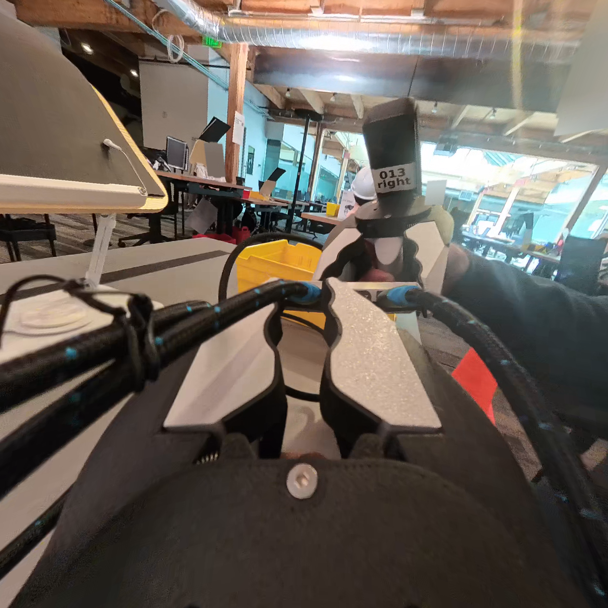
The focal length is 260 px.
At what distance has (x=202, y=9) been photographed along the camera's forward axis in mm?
3253

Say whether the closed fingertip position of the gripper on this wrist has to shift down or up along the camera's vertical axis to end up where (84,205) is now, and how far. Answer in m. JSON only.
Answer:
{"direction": "up", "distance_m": 0.101}

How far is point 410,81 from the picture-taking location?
343.5 cm

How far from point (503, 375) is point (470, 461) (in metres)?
0.03

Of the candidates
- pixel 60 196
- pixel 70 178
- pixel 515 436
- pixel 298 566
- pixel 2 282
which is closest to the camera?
pixel 298 566

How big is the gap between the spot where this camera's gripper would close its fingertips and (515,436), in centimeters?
170.5

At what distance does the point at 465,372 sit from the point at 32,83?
1.66 metres

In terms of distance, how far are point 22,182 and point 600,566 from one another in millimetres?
400

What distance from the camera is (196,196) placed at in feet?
12.87

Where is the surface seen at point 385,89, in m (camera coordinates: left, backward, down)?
(-1.149, -3.593, -3.027)

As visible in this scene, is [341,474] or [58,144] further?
[58,144]

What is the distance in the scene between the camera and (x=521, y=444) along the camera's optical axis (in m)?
1.24

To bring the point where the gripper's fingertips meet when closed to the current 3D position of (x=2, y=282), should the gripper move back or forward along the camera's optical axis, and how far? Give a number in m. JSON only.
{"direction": "forward", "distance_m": 0.261}

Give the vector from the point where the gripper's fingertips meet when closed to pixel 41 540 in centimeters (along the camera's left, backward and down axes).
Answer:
(15.5, -0.8, 15.0)

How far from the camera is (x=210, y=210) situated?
11.720 ft

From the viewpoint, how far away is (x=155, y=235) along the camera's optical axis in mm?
2484

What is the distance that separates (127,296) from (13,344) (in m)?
0.15

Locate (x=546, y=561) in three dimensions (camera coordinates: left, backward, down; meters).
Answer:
(-0.041, -0.043, 0.043)

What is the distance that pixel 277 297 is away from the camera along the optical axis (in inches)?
3.94

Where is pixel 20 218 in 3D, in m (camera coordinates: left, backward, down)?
(1.869, -1.681, -0.564)

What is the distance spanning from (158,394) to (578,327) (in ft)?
1.31

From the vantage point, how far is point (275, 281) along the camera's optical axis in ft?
0.34

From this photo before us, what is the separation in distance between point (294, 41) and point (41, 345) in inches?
179.53

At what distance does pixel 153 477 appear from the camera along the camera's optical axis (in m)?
0.05

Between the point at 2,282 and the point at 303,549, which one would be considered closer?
the point at 303,549

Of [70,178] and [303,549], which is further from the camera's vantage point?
[70,178]

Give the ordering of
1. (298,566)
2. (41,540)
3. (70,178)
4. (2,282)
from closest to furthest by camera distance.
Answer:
(298,566)
(41,540)
(70,178)
(2,282)
